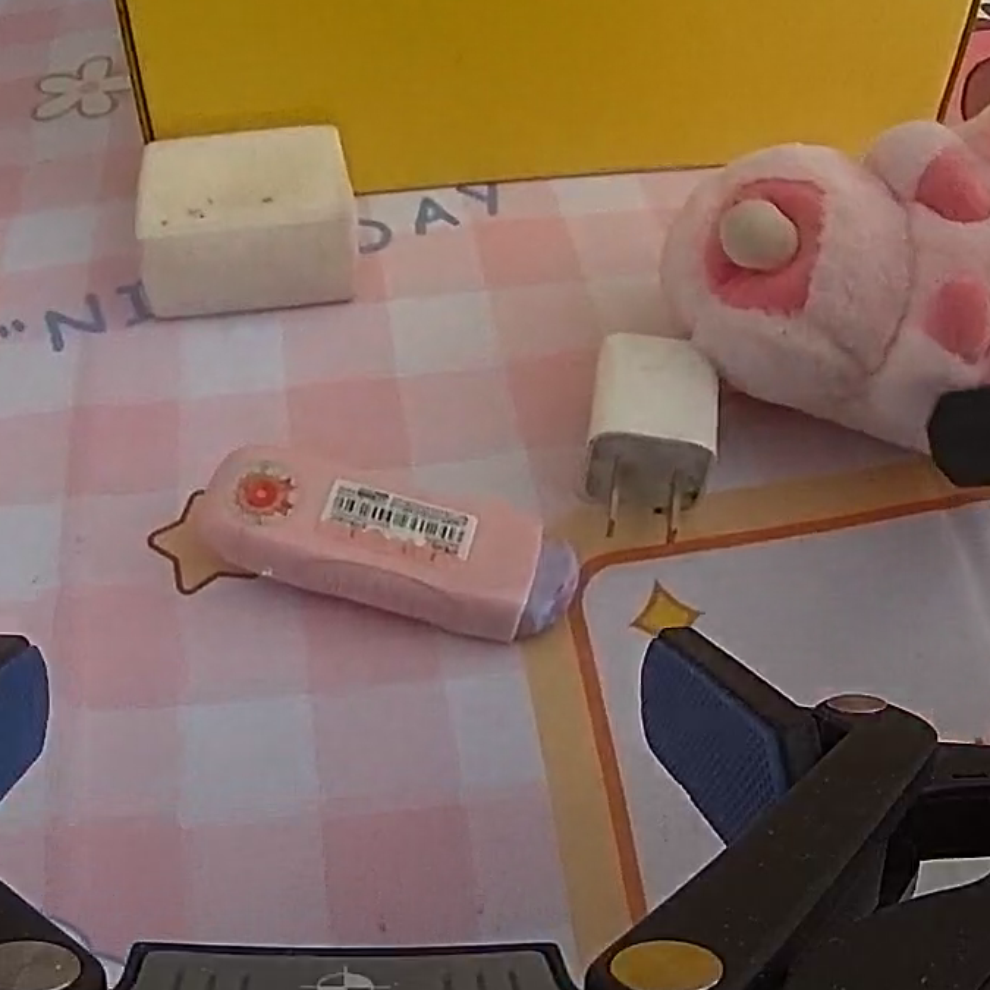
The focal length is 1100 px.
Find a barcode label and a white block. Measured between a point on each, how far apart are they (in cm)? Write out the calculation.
Barcode label: at (360, 506), depth ≈ 21.2 cm
White block: at (245, 222), depth ≈ 25.8 cm
Offset in the image plane ≈ 6.8 cm
Depth offset = 25.8 − 21.2 = 4.6 cm
Straight-line distance = √(offset in the image plane² + depth offset²) = √(6.8² + 4.6²) = 8.2 cm
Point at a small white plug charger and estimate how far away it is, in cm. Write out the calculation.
Location: (653, 393)
Edge pixels: (645, 513), (664, 338)
Apparent span = √((664 − 645)² + (513 − 338)²) = 176 px
Physical span ≈ 3.7 cm
Distance from the camera = focal length × physical span ÷ apparent span = 1100 × 3.7 ÷ 176 = 23.1 cm
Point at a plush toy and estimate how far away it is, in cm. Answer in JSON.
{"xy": [841, 288], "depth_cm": 19.9}
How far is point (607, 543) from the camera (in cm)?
22.5
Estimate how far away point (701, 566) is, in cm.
22.0
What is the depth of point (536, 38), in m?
0.27
